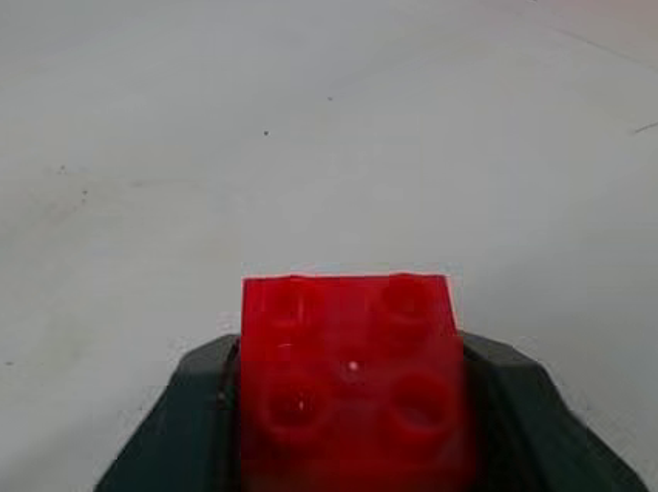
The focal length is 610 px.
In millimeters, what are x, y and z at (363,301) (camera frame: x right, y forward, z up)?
(5, 86, -8)

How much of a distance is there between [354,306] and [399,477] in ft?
0.078

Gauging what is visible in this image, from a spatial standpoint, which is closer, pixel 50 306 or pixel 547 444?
pixel 547 444

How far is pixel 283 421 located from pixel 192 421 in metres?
0.013

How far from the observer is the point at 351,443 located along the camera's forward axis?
0.073 m

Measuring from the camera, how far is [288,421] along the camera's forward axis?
0.074 metres

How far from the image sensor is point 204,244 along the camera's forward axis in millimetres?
152

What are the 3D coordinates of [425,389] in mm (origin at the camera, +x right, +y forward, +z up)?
(12, 76, -18)

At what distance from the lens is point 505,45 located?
24.2 centimetres

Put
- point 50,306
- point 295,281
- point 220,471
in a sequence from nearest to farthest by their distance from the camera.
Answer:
point 220,471 → point 295,281 → point 50,306

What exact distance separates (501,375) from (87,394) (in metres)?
0.084

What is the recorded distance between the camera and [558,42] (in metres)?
0.249

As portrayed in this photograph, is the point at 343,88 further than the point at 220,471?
Yes

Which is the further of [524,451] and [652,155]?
[652,155]

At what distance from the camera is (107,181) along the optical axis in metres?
0.163

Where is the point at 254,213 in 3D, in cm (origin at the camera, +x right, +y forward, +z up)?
(-2.0, 16.1, 0.8)

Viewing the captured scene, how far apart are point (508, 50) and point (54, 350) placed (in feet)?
0.639

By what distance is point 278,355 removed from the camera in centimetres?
8.0

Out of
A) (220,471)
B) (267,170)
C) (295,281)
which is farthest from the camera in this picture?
(267,170)

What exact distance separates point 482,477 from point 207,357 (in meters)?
0.038

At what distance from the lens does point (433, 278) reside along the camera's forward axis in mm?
88

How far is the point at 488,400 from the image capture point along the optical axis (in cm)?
7.2

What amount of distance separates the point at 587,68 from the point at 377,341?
19.5 centimetres
